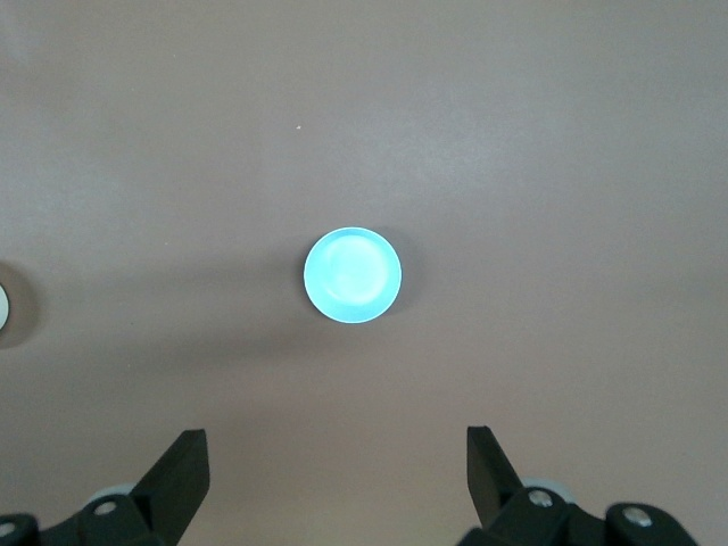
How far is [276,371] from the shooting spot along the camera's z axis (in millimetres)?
610

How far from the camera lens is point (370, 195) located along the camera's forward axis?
57.3 centimetres

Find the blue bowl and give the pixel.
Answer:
(354,276)

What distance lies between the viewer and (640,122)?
22.04 inches

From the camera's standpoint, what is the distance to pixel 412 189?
0.572 m

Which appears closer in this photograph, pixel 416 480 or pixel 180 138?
pixel 180 138

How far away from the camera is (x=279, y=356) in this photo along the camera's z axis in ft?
1.991

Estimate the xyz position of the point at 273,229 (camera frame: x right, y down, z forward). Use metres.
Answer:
(-0.123, -0.060, 0.579)

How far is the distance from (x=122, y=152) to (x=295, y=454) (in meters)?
0.470

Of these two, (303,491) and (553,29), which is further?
(303,491)

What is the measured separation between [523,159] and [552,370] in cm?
29.2

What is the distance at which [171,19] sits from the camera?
1.754 ft

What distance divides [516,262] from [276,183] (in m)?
0.334

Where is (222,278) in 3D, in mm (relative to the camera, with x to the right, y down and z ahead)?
(-193, 4, 589)

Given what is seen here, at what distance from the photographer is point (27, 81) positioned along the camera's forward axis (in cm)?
54.4

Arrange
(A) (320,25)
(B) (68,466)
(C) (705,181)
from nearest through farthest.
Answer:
(A) (320,25) < (C) (705,181) < (B) (68,466)

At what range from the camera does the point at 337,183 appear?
0.570m

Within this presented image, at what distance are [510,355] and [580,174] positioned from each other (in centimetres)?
25.9
